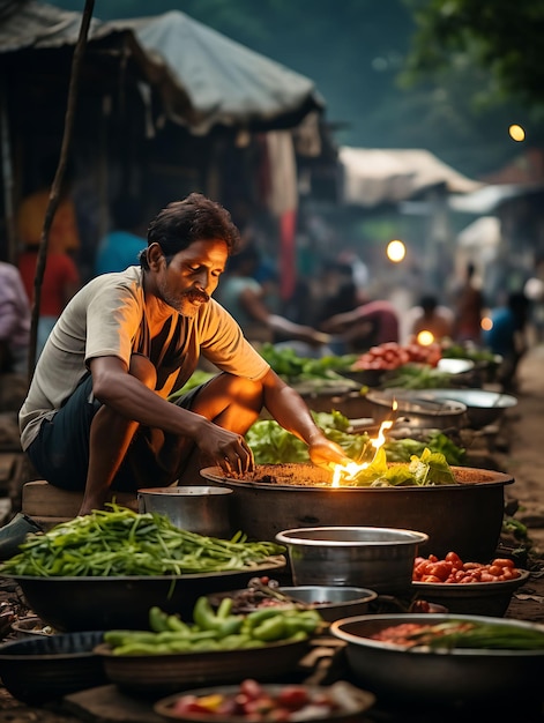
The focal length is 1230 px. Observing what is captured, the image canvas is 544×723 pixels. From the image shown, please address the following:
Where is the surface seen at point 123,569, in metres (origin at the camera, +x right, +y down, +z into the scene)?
(-0.50, 0.70, 4.12)

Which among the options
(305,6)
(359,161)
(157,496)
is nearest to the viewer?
(157,496)

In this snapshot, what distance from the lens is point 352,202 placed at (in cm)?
2420

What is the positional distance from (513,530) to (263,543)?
8.64 ft

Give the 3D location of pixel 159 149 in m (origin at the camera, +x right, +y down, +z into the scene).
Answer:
(-1.29, -2.44, 14.10)

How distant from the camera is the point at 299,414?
5852 mm

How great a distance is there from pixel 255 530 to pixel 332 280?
42.6 ft

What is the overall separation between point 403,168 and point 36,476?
1847 centimetres

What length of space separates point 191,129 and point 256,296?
208 cm

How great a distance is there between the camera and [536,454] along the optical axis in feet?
39.1

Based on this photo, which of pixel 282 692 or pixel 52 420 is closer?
pixel 282 692

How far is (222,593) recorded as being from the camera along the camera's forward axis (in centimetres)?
414

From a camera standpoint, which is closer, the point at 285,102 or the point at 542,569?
the point at 542,569

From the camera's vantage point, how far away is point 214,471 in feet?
17.8

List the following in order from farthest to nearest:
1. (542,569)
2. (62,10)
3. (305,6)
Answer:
(305,6)
(62,10)
(542,569)

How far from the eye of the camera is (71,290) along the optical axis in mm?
10250

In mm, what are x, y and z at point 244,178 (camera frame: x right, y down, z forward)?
(-372, -2454, 16438)

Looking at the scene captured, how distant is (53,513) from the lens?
564cm

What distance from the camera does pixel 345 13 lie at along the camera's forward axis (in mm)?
55719

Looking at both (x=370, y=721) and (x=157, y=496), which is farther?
(x=157, y=496)

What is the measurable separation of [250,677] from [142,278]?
240cm

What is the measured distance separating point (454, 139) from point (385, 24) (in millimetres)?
6390

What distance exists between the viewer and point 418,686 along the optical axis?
138 inches
